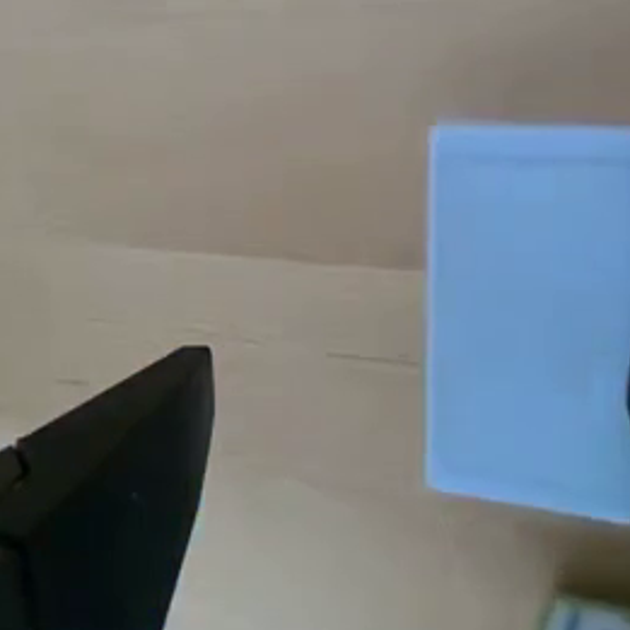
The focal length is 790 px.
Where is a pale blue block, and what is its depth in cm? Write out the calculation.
Pixel: (544, 191)
Edges: (539, 506), (547, 127)
Size in pixels = √((547 − 539)² + (506 − 127)²) = 379 px
Physical size ≈ 5.9 cm
Depth = focal length × physical size ÷ size in pixels = 790 × 5.9 ÷ 379 = 12.3 cm
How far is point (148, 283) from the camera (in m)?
0.167
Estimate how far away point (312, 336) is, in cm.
15.3
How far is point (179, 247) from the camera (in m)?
0.162
